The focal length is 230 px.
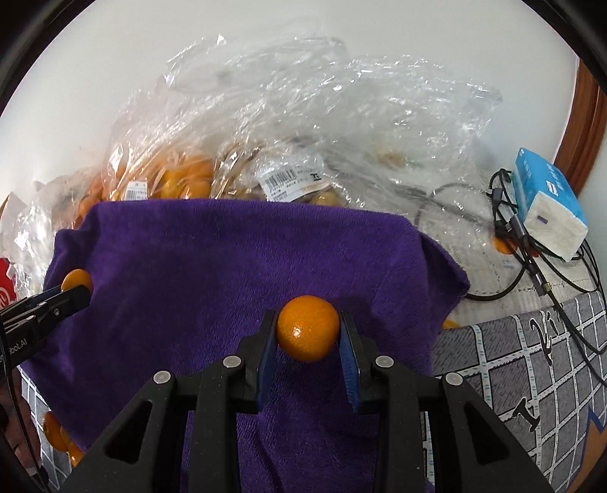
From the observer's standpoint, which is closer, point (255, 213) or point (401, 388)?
point (401, 388)

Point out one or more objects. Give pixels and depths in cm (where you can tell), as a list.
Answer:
- checked grey cloth (531, 360)
- round orange (308, 328): 10.0 cm

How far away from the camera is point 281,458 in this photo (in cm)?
8.9

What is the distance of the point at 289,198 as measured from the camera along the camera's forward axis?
0.171 metres

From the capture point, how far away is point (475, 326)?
0.403ft

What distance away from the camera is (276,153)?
17.6 centimetres

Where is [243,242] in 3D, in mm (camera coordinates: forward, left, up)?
(169, 47, 11)

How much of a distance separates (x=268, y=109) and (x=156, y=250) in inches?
6.61

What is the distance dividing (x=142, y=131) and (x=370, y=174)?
26.2 cm

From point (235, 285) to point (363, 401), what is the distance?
0.385 feet

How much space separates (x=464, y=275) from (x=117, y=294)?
0.274 metres

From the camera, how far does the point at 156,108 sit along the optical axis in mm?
179

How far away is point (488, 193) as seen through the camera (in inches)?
8.09

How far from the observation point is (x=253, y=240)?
166 mm

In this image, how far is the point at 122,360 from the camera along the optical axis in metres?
0.120

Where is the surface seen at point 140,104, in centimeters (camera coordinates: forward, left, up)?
(16.3, 18.1, 16.7)

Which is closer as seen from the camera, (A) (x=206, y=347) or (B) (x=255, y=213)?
(A) (x=206, y=347)

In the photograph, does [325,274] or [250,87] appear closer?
[325,274]
